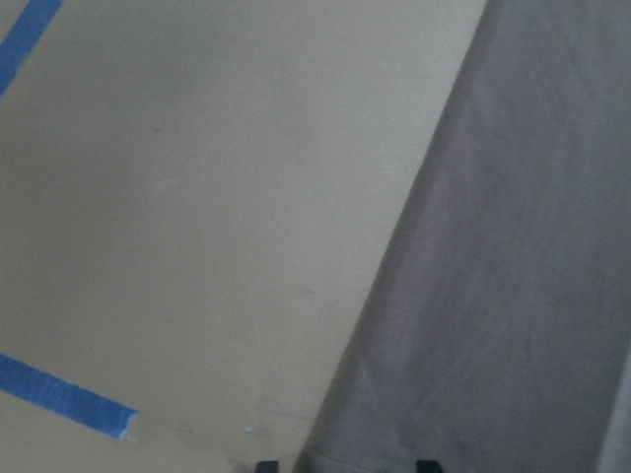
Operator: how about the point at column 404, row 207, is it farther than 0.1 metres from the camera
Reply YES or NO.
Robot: YES.
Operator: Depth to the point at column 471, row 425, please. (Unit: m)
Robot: 0.170 metres.
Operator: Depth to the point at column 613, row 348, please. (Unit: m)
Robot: 0.182 metres.
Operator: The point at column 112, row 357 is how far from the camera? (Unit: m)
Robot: 0.154 metres.
